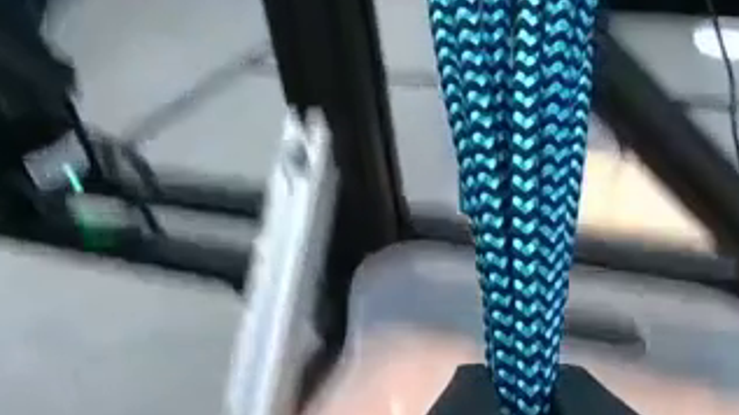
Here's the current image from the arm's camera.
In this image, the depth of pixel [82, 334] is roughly one hundred seventy-nine centimetres.
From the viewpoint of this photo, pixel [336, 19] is thirty centimetres away.
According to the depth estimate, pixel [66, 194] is forty-eight centimetres from the camera.
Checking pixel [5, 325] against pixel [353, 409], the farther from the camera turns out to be pixel [5, 325].
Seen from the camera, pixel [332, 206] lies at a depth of thirty-four centimetres.
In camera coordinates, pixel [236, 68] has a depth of two hundred ninety-seven centimetres.
